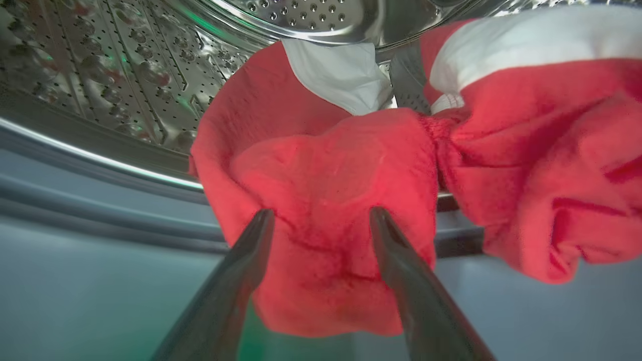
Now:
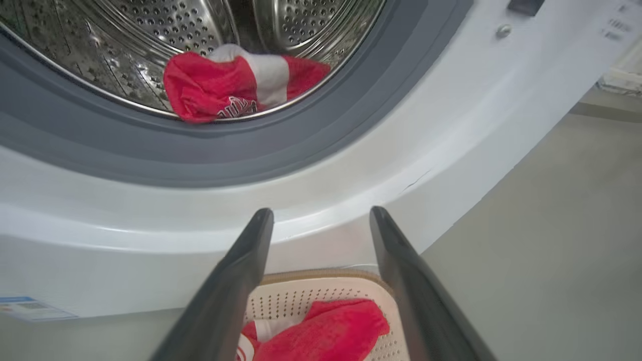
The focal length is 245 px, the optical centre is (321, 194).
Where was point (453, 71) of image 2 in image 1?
out of view
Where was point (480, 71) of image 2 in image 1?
out of view
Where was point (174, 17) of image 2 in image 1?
out of view
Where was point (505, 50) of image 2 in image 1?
out of view
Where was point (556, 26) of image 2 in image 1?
out of view
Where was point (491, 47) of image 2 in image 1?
out of view
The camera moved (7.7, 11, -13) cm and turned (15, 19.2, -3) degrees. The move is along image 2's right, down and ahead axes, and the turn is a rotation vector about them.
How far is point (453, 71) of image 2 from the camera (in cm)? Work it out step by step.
Match in image 1: out of view, so can't triangulate
Estimated depth ~ 18.5 cm
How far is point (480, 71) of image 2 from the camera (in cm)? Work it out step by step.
Match in image 1: out of view, so can't triangulate
Estimated depth ~ 18.7 cm
